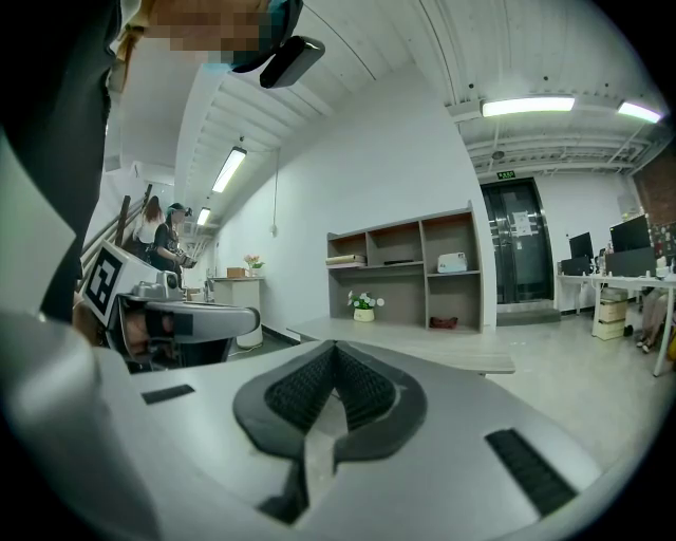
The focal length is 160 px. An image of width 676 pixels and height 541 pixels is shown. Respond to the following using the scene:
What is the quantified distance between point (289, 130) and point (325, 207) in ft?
4.815

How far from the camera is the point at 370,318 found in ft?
3.169

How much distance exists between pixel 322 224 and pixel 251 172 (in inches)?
88.90

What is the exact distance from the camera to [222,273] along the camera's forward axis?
3575 millimetres

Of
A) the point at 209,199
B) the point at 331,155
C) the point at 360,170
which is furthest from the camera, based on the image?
the point at 209,199

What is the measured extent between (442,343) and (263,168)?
3051mm

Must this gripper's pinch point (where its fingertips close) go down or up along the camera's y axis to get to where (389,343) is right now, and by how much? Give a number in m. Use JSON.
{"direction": "down", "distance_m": 0.275}

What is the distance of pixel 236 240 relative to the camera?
9.336ft

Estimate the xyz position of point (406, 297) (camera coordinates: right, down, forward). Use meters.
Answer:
(0.398, 0.189, 0.890)

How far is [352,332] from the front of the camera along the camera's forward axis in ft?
2.578

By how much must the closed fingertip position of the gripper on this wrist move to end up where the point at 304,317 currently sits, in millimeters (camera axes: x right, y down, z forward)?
(-323, 448, 1367)

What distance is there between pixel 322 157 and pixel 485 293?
167.8 centimetres

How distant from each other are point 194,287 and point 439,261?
22.269 ft

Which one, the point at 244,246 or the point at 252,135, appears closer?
the point at 252,135

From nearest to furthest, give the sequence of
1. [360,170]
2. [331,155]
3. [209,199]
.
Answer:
[360,170] < [331,155] < [209,199]

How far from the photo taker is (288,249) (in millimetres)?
1661

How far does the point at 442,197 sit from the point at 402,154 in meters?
0.412

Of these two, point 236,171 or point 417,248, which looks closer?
point 417,248

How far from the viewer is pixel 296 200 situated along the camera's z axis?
161.4cm

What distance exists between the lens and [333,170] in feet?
4.233

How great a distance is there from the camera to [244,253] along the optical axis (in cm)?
248.8

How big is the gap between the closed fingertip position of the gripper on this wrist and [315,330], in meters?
0.796

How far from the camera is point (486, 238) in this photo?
0.635m

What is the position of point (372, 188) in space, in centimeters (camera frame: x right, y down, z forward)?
(23.8, -54.9, 105.3)

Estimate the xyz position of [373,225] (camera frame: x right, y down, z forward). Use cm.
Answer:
(23.5, -27.4, 105.1)

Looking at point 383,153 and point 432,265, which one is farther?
point 383,153

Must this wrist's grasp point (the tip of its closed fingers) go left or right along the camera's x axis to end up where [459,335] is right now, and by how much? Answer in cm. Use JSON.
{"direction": "right", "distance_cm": 54.4}
